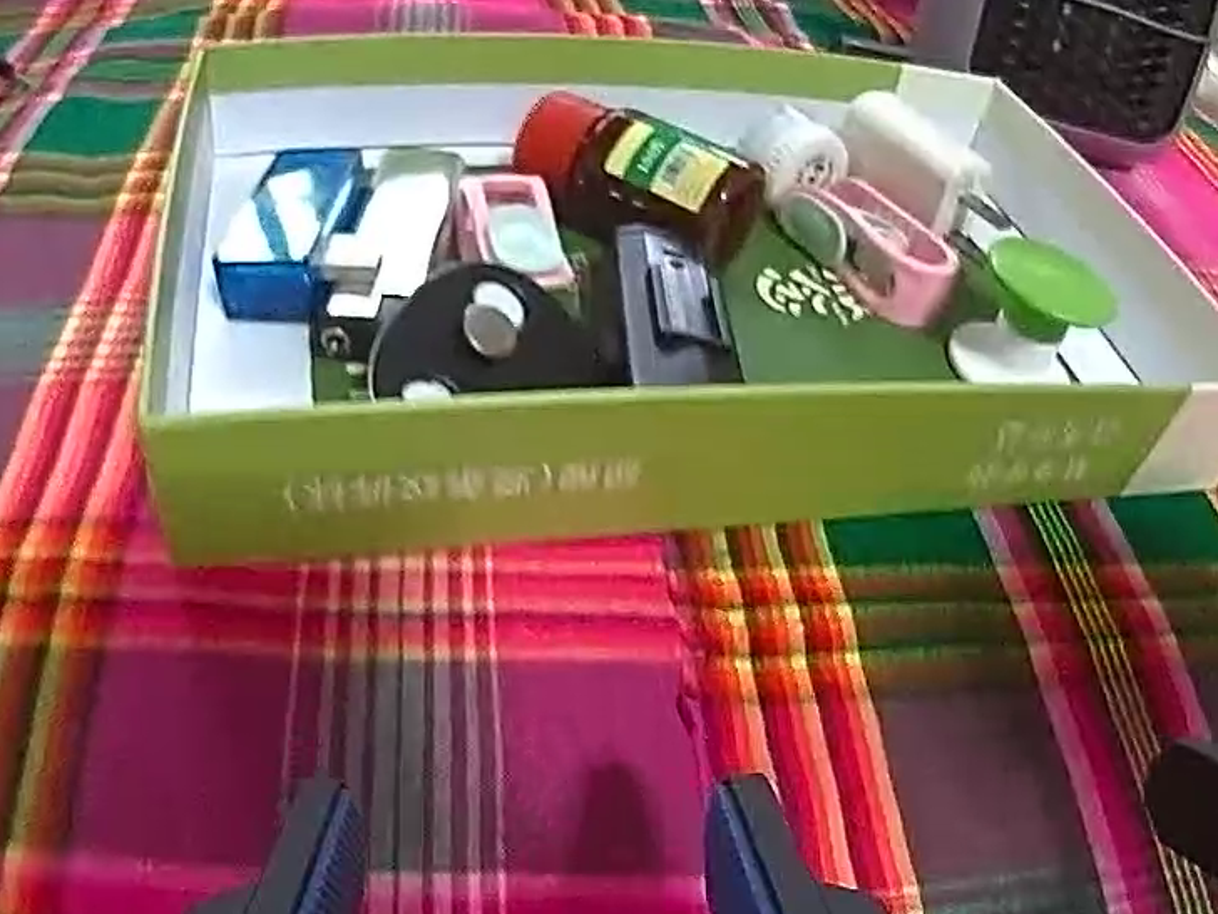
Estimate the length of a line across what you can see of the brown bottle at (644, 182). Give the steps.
Real span ≈ 6.1 cm
Edge pixels: (516, 145), (760, 216)
Span in pixels = √((760 - 516)² + (216 - 145)²) = 254 px
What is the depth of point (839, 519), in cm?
19.5
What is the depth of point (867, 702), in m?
0.168
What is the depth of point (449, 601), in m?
0.174
